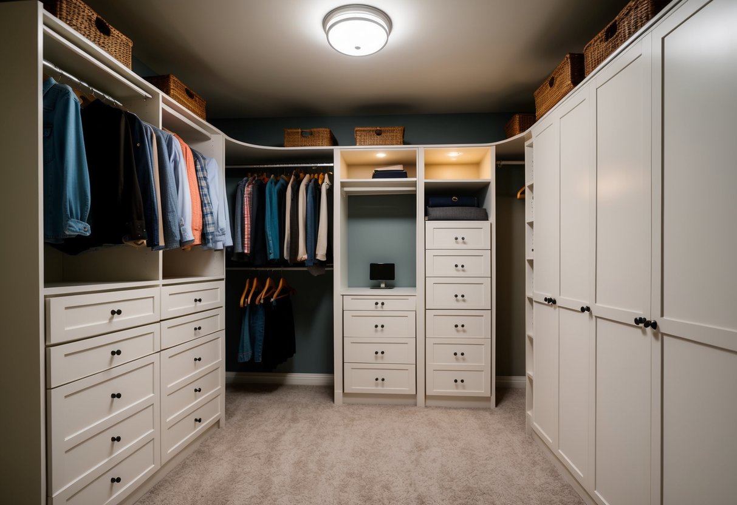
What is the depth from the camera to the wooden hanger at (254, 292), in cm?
323.4
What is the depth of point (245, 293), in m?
3.207
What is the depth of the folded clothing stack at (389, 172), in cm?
322.1
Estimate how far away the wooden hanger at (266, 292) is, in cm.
322.3
